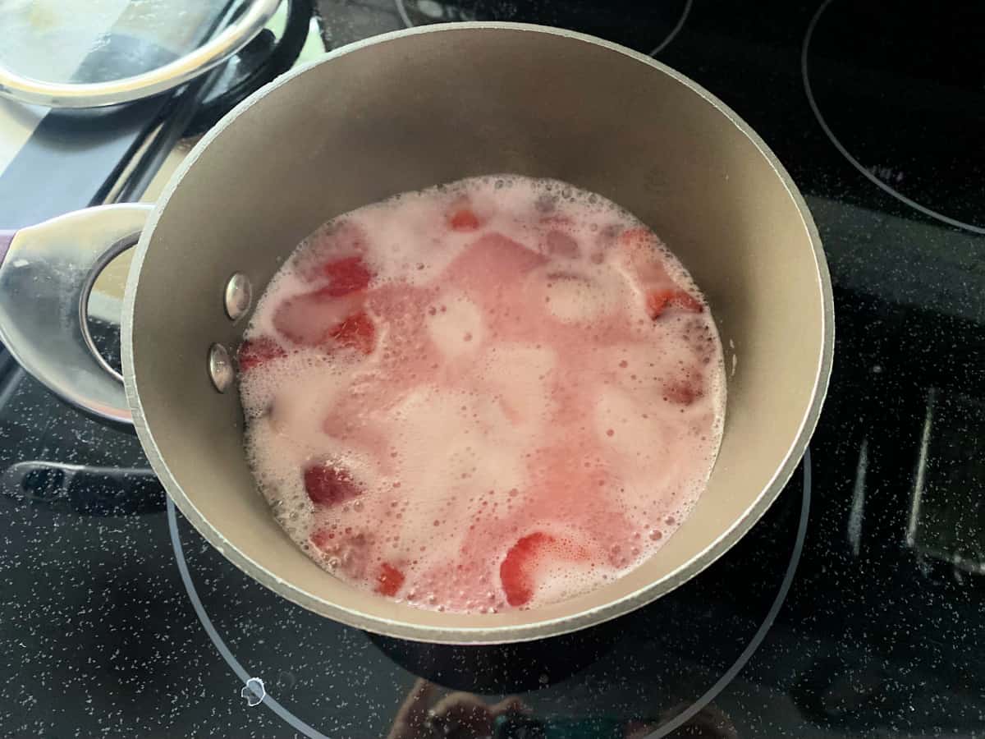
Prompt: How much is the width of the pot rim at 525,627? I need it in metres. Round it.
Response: About 0.18 m across.

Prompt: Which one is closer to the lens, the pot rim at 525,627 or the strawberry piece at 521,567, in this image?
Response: It looks like the pot rim is nearer.

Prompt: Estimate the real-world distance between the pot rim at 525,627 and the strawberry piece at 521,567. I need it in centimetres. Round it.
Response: About 8 cm apart.

